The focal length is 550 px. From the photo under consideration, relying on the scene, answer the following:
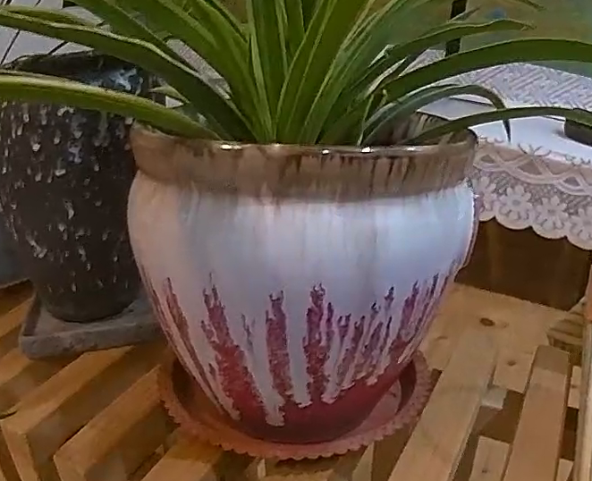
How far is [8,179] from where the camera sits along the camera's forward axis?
0.310m

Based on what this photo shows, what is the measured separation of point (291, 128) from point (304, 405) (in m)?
0.120

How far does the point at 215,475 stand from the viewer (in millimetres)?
257

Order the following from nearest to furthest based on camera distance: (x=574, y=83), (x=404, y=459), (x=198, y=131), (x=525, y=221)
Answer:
(x=198, y=131) → (x=404, y=459) → (x=525, y=221) → (x=574, y=83)

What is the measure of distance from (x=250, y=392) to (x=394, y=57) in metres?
0.167

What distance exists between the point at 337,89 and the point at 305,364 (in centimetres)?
11.8

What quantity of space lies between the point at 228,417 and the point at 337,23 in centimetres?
18.8

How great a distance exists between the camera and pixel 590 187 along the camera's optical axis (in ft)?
3.073

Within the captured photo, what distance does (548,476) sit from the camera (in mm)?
240

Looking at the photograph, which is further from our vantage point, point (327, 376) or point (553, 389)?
point (553, 389)

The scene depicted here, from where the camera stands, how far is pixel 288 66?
215 millimetres

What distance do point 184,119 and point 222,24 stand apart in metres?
0.057

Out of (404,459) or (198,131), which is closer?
(198,131)

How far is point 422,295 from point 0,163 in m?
0.266

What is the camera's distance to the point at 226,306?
0.210 m

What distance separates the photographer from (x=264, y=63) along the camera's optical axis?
8.58 inches

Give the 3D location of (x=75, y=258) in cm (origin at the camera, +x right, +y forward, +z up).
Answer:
(-14.2, 33.5, -0.5)

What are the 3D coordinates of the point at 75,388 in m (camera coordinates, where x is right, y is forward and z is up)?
(-0.141, 0.317, -0.083)

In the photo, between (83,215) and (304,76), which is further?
(83,215)

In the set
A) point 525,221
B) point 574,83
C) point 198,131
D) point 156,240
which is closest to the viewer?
point 198,131

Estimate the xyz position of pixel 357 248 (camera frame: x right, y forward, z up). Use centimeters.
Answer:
(2.2, 19.6, -0.3)

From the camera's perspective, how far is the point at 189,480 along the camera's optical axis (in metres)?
0.249

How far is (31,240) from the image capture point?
0.327m
